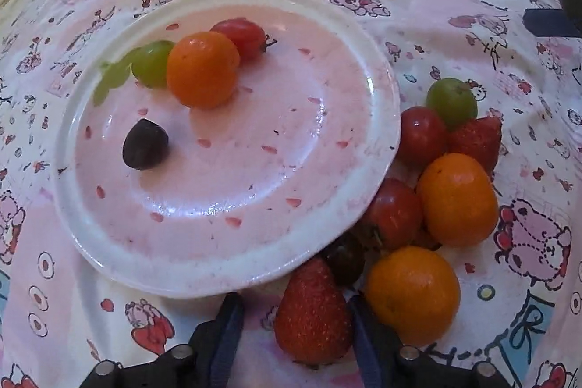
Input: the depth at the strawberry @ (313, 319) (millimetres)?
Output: 96
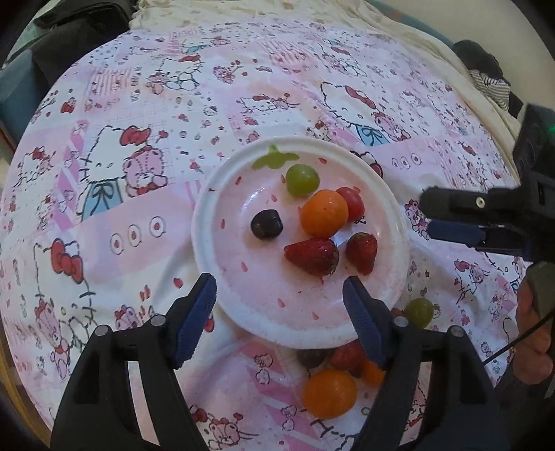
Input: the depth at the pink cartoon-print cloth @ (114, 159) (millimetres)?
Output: 170
